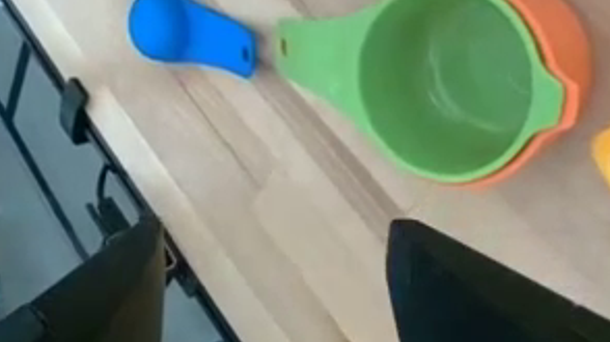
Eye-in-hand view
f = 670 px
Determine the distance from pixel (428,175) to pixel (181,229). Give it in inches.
Best guess: 10.7 in.
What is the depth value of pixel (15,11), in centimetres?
Pixel (15,11) sits about 61.1 cm away.
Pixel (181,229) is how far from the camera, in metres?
I'd say 0.505 m.
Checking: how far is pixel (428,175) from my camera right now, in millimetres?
That's 277 mm.
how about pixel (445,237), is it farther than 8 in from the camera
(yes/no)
no
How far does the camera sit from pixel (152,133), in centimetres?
That's 50.1 cm.
